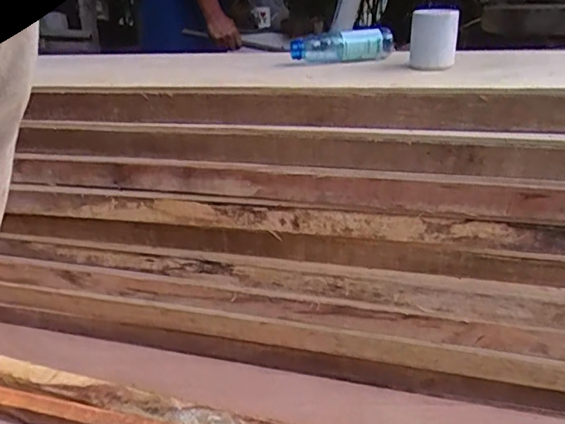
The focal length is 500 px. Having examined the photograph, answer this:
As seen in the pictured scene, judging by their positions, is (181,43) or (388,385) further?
(181,43)

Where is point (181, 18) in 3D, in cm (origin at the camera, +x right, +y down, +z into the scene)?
(-34.2, -65.2, 168.9)

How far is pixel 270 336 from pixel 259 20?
5.550 feet

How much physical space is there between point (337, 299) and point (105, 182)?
52.1 cm

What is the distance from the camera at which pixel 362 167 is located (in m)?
0.855

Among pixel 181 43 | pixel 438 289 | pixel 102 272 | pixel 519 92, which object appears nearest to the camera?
pixel 519 92

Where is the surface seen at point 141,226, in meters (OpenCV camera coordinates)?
(-0.302, 0.031, 1.070)

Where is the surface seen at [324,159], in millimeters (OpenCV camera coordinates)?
(73, -93, 874)

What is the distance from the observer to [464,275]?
904mm

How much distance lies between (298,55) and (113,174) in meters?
0.450

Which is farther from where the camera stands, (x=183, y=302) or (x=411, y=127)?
(x=183, y=302)

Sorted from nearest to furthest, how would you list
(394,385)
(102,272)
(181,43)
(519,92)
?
(519,92) < (394,385) < (102,272) < (181,43)

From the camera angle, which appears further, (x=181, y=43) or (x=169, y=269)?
(x=181, y=43)

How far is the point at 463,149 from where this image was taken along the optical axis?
0.798 meters

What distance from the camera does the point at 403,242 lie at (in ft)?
2.984

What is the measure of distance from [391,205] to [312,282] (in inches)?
9.07

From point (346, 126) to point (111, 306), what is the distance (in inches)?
27.50

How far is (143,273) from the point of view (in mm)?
1107

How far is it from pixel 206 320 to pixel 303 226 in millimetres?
338

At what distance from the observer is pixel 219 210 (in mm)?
972

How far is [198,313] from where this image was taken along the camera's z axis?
110.7 centimetres

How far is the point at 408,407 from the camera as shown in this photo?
38.67 inches

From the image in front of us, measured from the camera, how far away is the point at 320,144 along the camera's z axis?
2.855 feet
